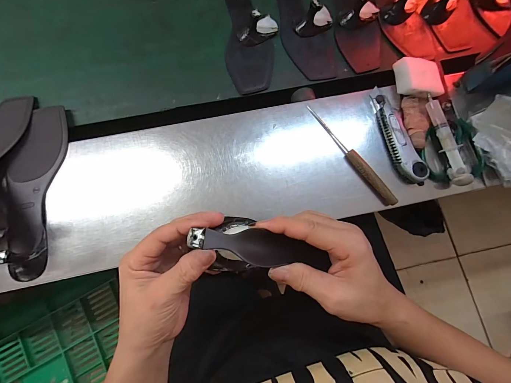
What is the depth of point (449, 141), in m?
0.406
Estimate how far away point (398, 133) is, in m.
0.416
